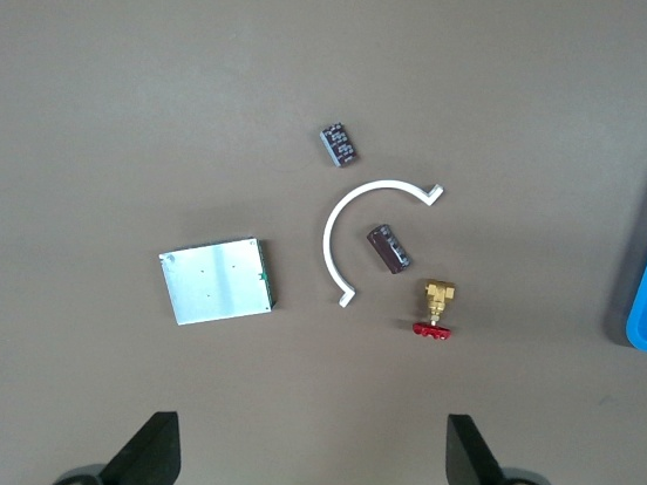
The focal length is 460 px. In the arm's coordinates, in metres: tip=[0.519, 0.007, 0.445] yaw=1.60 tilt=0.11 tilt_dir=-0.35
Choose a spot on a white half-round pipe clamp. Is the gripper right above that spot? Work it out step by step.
White half-round pipe clamp: pixel (429, 197)
Where the gripper would land: (347, 248)
Gap right in the picture ≈ 0.103 m
Gap up in the picture ≈ 0.067 m
Picture right, in the arm's axes = (cos(yaw), sin(yaw)) = (cos(1.60), sin(1.60)) = (-0.029, 1.000)
Picture up, in the arm's axes = (-sin(yaw), cos(yaw)) = (-1.000, -0.029)
Move = gap right * picture right + gap up * picture up = 0.103 * (-0.029, 1.000) + 0.067 * (-1.000, -0.029) = (-0.070, 0.101) m
Goal = tip + move = (0.519, 0.007) + (-0.070, 0.101) = (0.449, 0.108) m
Distance to move = sqrt((-0.070)^2 + 0.101^2) = 0.123 m
Lined up (within 0.02 m)? 0.123 >= 0.02, so no
